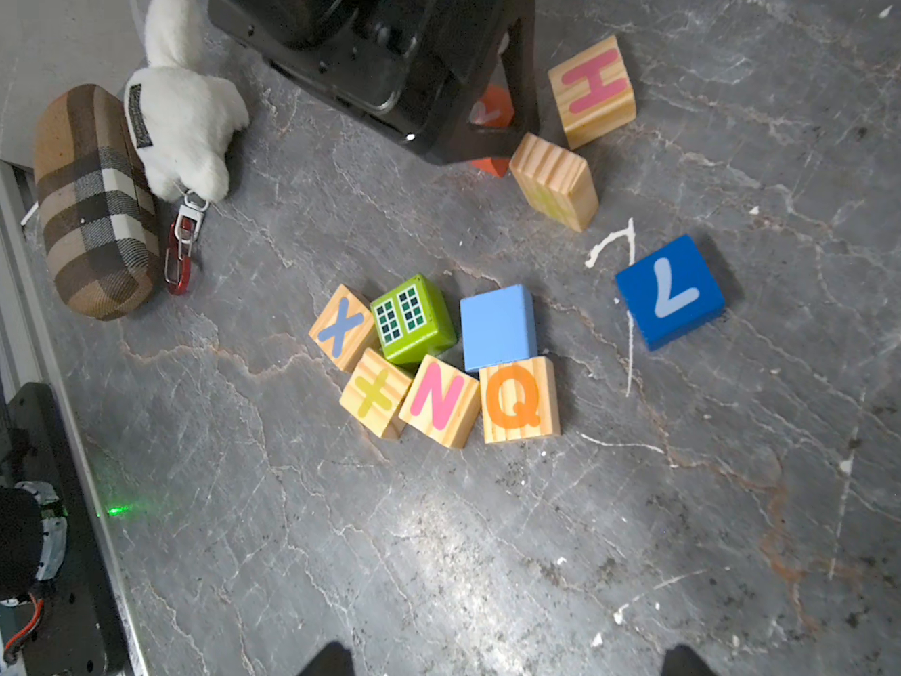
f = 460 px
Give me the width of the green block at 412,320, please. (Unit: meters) Approximately 0.033 m
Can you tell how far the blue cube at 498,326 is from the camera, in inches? Approximately 7.5 in
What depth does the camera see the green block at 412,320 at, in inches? Approximately 7.8 in
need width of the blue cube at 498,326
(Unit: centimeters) Approximately 3.2 cm
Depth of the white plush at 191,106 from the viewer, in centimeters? Approximately 25.1 cm
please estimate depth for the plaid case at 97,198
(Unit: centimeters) Approximately 27.0 cm
